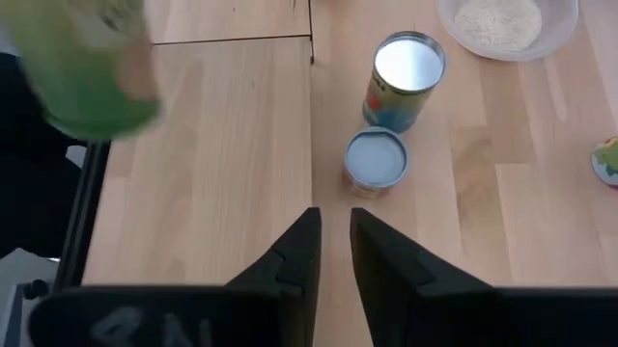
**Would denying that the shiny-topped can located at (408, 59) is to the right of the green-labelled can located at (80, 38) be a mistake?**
yes

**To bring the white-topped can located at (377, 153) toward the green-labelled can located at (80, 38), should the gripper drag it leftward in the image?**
yes

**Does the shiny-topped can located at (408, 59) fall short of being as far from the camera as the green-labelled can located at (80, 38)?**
no

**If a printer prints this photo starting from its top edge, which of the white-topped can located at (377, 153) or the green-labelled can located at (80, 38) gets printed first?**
the green-labelled can

